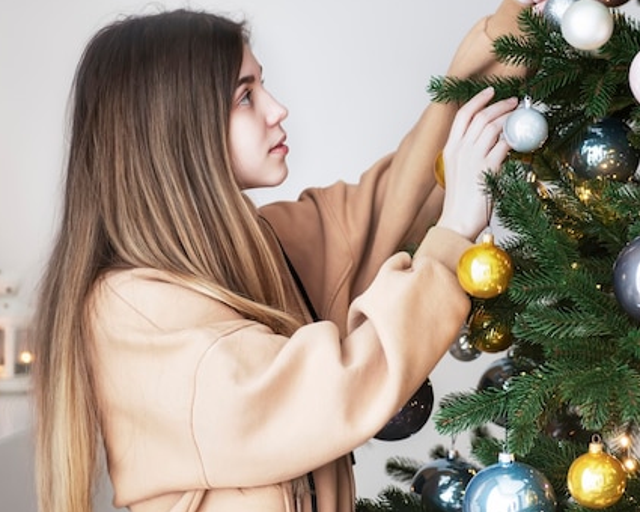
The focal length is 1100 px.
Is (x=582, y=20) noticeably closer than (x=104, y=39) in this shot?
Yes

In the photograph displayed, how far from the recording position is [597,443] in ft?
3.02

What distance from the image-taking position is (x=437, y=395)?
2.76 metres

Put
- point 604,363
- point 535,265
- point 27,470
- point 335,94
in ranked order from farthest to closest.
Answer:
point 335,94 > point 27,470 > point 535,265 > point 604,363

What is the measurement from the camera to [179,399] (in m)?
1.16

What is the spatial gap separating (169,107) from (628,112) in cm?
55

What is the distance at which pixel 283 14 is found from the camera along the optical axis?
274 centimetres

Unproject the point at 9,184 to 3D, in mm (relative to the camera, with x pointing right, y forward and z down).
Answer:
(-807, 2901, -187)

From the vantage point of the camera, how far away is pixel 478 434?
53.5 inches

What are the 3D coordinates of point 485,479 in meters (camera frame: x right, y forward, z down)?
(0.15, 0.98, 0.20)

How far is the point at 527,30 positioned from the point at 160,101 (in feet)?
1.63

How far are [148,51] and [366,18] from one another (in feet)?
4.70

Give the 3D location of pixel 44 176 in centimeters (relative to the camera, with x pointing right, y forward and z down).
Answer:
(-72, 289, -21)

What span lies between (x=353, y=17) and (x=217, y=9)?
338 mm

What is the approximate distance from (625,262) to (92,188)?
707 millimetres

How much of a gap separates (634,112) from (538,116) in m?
0.09

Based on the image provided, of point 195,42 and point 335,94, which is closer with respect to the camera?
point 195,42

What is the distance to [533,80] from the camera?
103 centimetres

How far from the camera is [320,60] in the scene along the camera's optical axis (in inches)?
108

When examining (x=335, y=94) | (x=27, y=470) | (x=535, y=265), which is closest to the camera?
(x=535, y=265)

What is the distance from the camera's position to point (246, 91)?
4.58 feet

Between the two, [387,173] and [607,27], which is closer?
[607,27]

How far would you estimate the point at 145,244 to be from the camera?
1.29 metres
